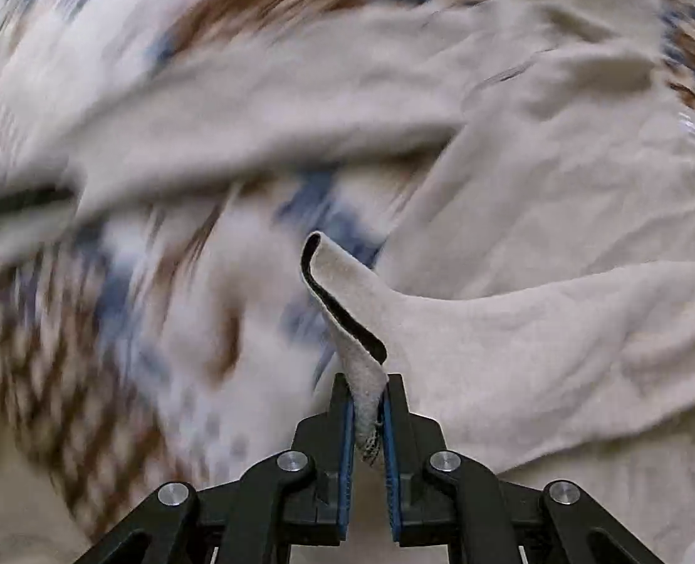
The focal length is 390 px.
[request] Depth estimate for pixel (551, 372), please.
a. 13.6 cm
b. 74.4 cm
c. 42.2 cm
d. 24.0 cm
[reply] a
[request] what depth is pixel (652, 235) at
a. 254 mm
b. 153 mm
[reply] b
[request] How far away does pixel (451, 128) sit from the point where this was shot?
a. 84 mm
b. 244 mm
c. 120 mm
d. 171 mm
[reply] d
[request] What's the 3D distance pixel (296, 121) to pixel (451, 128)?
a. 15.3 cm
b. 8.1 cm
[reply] b
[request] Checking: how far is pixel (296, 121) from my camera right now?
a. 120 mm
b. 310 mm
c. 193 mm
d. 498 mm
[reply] c
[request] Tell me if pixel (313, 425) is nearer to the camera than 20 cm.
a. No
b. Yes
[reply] b
